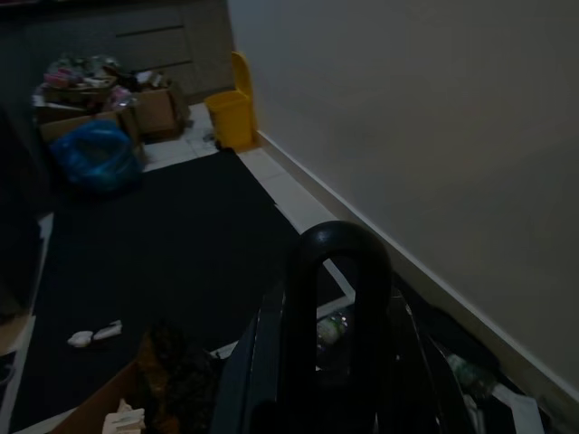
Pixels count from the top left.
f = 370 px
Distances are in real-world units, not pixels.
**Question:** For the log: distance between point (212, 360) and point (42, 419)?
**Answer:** 18.7 inches

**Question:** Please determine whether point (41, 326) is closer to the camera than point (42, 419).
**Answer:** No

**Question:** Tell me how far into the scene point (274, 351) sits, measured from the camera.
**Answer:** 2.9 inches

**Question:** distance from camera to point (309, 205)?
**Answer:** 56.4 inches

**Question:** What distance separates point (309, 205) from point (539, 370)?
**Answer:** 35.5 inches

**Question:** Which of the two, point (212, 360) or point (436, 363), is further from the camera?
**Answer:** Point (212, 360)

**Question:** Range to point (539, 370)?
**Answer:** 28.0 inches

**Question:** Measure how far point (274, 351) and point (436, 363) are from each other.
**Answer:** 1.3 inches

